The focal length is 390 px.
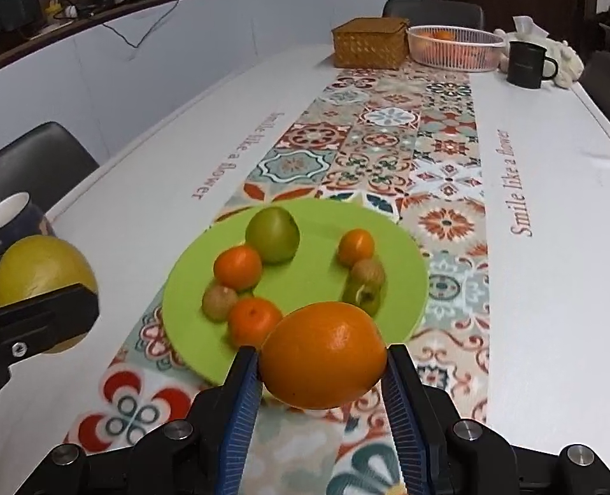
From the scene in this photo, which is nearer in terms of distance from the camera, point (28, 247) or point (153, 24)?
point (28, 247)

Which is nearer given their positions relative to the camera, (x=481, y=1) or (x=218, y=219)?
(x=218, y=219)

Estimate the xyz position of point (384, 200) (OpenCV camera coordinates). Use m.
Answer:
(0.086, -0.052, 0.422)

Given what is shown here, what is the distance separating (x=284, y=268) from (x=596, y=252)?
0.32 m

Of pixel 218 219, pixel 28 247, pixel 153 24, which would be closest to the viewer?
pixel 28 247

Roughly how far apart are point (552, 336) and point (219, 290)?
266mm

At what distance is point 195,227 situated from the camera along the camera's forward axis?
42.2 cm

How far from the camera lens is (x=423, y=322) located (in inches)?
11.48

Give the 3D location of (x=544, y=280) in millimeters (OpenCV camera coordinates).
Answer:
(214, 30, 305)

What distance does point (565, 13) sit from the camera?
5.224 ft

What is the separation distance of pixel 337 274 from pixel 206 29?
1.57 m

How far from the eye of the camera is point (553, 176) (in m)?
0.43

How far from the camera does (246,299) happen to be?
0.28 meters

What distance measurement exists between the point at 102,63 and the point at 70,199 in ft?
2.59

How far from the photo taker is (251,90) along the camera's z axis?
2.589ft

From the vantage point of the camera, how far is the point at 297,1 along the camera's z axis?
66.93 inches

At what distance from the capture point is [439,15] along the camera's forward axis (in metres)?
1.11

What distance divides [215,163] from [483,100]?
0.50m

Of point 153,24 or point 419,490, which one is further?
point 153,24

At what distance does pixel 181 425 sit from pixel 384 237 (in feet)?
0.95

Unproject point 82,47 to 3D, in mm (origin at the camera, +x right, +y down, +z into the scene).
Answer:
(-686, -609, 946)

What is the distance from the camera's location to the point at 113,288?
1.179 feet

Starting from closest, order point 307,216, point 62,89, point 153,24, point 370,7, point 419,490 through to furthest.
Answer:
point 419,490 → point 307,216 → point 62,89 → point 153,24 → point 370,7
